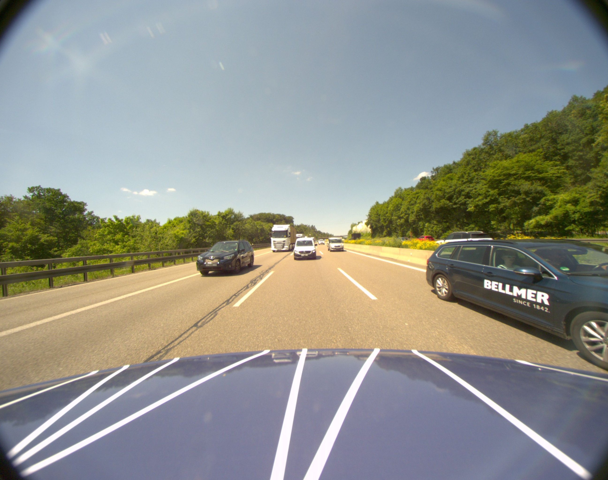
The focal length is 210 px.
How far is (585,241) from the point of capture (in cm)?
1872

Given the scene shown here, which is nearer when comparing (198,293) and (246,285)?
(198,293)

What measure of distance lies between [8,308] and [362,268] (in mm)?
13224

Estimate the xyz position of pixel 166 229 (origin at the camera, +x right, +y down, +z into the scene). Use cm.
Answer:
(-2037, -190, 3140)

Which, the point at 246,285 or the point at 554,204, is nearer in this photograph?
the point at 246,285

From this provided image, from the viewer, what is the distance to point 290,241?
31.7 m

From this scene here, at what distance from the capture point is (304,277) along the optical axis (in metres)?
9.54

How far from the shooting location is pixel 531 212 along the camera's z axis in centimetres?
3078

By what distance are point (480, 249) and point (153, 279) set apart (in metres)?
12.6

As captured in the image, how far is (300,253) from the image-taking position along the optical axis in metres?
16.7

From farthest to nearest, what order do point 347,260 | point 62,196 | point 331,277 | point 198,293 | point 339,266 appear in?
point 62,196 → point 347,260 → point 339,266 → point 331,277 → point 198,293

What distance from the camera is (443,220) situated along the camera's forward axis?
44.2m

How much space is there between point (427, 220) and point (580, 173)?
76.6 ft

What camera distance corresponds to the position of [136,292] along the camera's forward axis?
7645 millimetres

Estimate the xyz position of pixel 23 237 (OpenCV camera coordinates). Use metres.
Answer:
(-49.71, -0.87, 37.65)

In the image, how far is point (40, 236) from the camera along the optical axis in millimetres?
39788

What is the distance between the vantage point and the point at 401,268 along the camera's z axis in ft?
38.1

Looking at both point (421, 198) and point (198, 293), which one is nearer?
point (198, 293)

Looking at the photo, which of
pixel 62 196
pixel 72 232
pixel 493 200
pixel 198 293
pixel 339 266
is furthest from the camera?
pixel 72 232

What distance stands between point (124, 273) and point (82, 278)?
2020mm

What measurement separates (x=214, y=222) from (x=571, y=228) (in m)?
45.9

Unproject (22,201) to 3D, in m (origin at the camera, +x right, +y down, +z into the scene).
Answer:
(-58.64, -8.41, 44.35)

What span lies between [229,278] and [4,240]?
53843 millimetres
